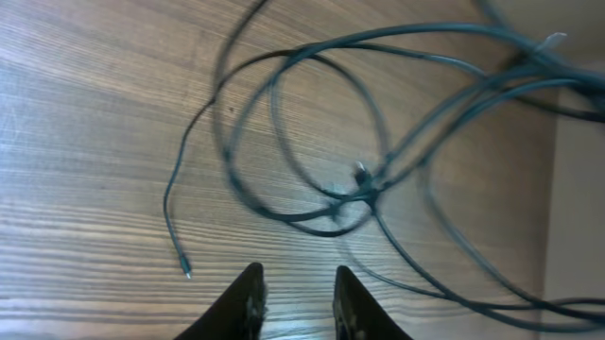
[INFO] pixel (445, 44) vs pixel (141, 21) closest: Pixel (141, 21).
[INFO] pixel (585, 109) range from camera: 31.8 inches.
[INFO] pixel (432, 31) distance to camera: 22.5 inches.
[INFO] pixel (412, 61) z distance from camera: 21.3 inches.
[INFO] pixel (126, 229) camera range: 12.6 inches.
